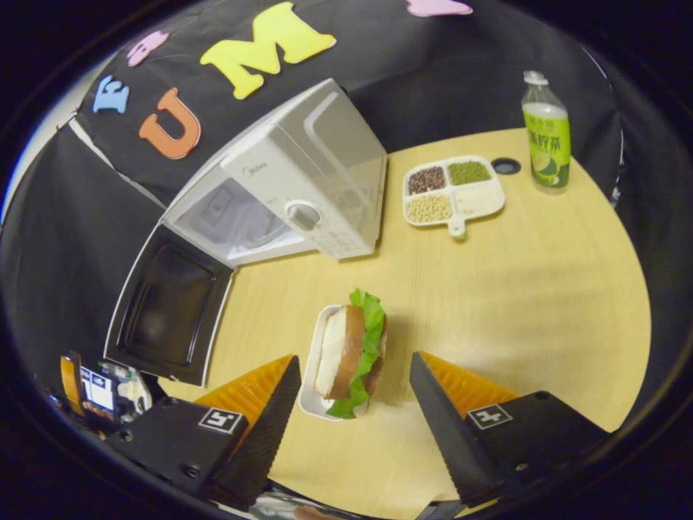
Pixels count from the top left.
Q1. Between pixel (309, 427) and pixel (346, 282), which is at greater depth? Tell me briefly.
A1. Pixel (346, 282).

Q2. Depth estimate for pixel (368, 354), please. In inches, please. Tell me briefly.
A2. 6.0 inches or so.

Q3. How much is the distance from pixel (309, 427) to pixel (368, 354)? In inches, please. Tell me briefly.
A3. Estimated: 8.1 inches.

Q4. How far is it from pixel (449, 238) over to pixel (180, 331)? In inches, please. Answer in a sentence.
A4. My estimate is 21.5 inches.

Q5. Are the camera and pixel (511, 114) more than 35 inches apart? Return a boolean.
A5. False

Q6. How much further from the camera does pixel (180, 331) appear to be than pixel (315, 159)? In inches, please. Tell me briefly.
A6. 6.0 inches behind.

Q7. How far into the scene is pixel (449, 238), counting from the camera? In inches, please. Tell me briefly.
A7. Approximately 11.9 inches.

Q8. Estimate how far pixel (315, 159) lies from pixel (511, 114) in the physical scene. In inches, please. Tell me briefly.
A8. About 21.3 inches, straight-line.

